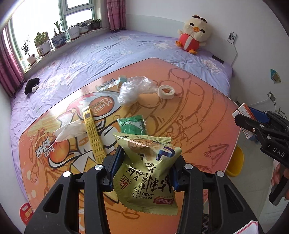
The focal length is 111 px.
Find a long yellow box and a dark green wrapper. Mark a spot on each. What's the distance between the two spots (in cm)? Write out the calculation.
Long yellow box: at (93, 135), depth ≈ 17.0 cm
Dark green wrapper: at (132, 124), depth ≈ 18.9 cm
Offset across the image ≈ 6.8 cm
Depth offset = 18.9 - 17.0 = 1.9 cm
Total distance = √(offset across the image² + depth offset²) = √(6.8² + 1.9²) = 7.1 cm
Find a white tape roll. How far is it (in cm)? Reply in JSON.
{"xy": [166, 91], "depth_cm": 24.8}
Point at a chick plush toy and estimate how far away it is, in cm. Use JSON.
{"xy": [194, 34], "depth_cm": 81.3}
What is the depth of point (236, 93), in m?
1.109
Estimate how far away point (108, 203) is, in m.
0.117
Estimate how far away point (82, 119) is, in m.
0.204
